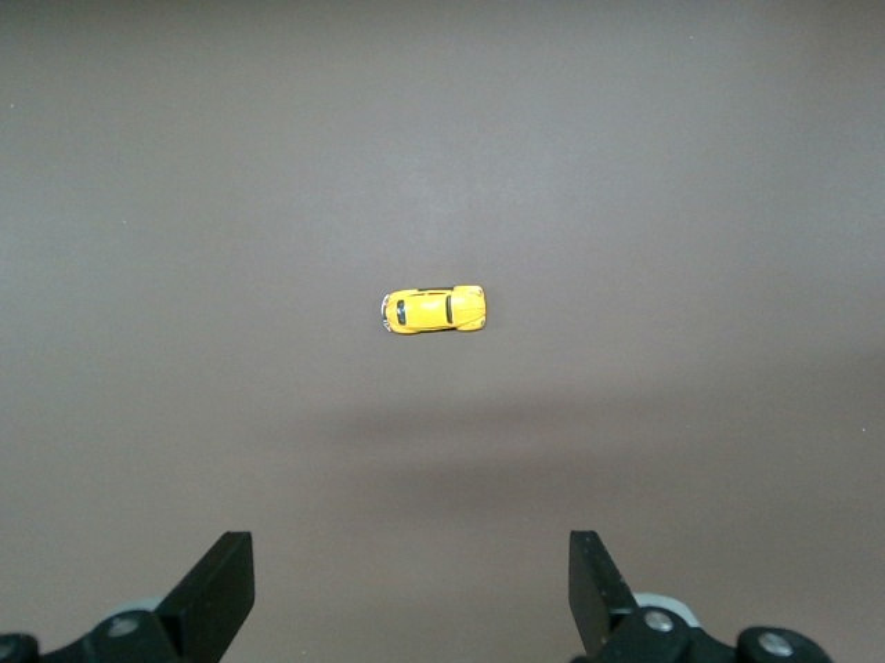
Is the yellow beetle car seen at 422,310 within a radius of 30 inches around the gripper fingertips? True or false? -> True.
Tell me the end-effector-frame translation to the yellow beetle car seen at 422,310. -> Left: 0.6 inches / up: 2.2 inches / forward: 15.3 inches.
